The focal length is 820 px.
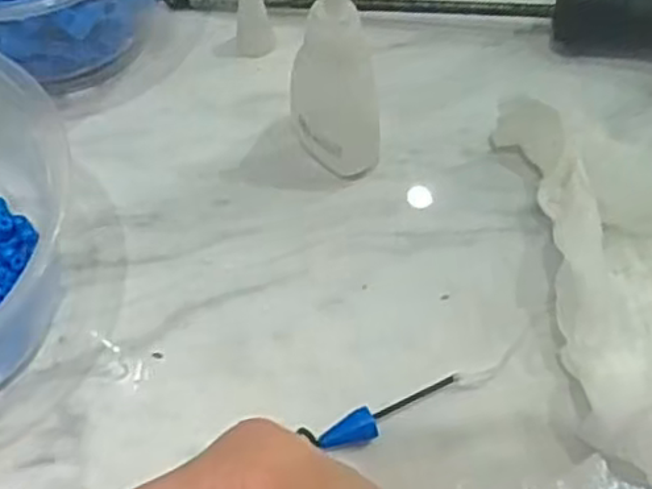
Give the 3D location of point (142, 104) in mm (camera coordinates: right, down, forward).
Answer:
(-67, -51, 299)

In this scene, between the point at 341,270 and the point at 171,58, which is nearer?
the point at 341,270

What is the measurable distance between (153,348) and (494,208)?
11.9 centimetres

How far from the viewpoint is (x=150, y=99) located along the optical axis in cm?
30.0

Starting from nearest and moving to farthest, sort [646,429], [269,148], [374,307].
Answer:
[646,429], [374,307], [269,148]

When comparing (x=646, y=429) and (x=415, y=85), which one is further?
(x=415, y=85)

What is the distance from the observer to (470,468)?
0.23 m

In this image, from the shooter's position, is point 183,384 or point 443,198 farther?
point 443,198

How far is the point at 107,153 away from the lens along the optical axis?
0.949 feet

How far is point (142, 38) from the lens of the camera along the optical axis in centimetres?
31.3

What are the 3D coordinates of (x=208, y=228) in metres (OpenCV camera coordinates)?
(-0.039, -0.005, 0.274)

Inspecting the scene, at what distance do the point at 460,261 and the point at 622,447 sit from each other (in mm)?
73

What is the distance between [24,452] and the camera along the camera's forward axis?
0.24 metres

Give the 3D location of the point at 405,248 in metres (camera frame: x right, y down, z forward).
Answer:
(0.026, 0.001, 0.269)

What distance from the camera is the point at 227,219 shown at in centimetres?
27.5

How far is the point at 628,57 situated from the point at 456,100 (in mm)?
68

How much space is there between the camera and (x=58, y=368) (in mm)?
254

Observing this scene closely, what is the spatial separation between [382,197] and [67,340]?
11.1cm

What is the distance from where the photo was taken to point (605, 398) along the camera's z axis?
0.23m

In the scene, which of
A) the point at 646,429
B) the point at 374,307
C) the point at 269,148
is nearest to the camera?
the point at 646,429

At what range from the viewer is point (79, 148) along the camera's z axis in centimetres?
29.0

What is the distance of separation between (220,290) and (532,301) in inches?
3.89

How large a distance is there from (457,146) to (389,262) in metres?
0.05
